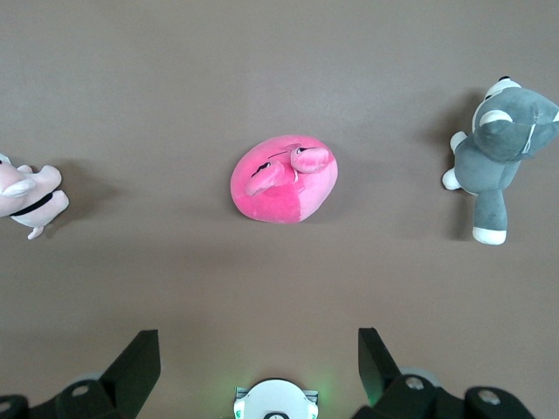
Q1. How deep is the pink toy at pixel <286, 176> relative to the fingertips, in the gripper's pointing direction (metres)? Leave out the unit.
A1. 0.357

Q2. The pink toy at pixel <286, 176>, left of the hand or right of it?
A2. right

